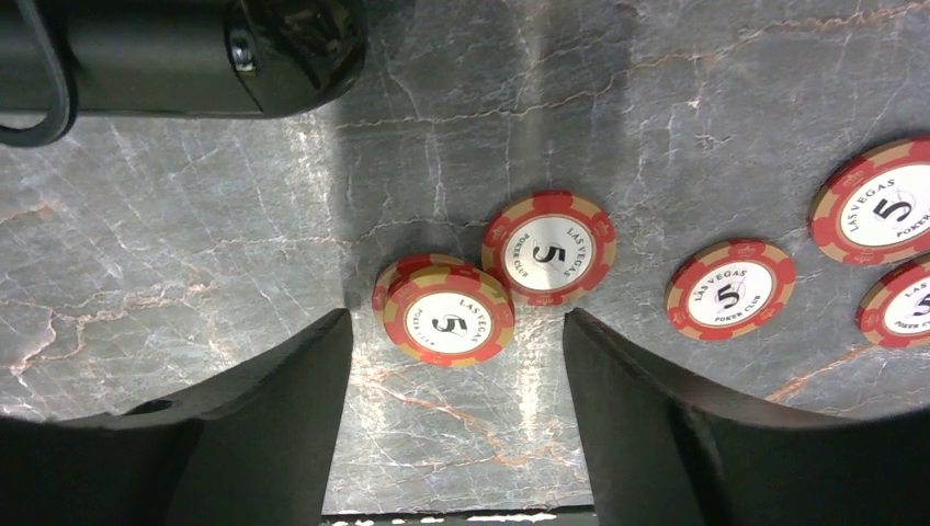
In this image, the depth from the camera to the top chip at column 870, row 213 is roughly 0.13 m.
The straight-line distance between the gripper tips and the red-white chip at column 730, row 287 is 0.09 m.
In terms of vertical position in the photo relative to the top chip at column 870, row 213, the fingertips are further down.
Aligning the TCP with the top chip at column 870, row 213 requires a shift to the right.
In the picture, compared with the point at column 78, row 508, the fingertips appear higher.
